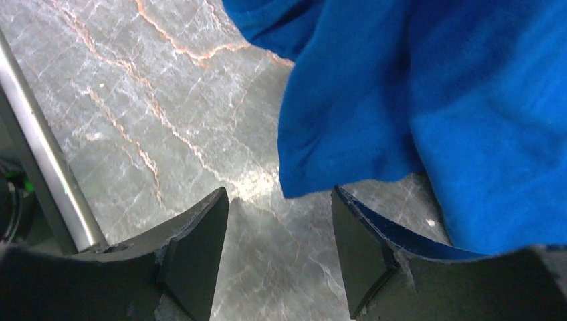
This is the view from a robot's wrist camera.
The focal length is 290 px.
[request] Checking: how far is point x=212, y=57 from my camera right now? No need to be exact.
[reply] The depth is 7 in.
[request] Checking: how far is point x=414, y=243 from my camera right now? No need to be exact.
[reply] The depth is 3 in.
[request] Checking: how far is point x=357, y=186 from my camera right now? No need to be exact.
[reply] The depth is 7 in.
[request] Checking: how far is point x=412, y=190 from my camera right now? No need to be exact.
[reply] The depth is 7 in.
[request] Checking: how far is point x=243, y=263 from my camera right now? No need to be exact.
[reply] The depth is 6 in.
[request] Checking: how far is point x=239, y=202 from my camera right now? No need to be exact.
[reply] The depth is 7 in.
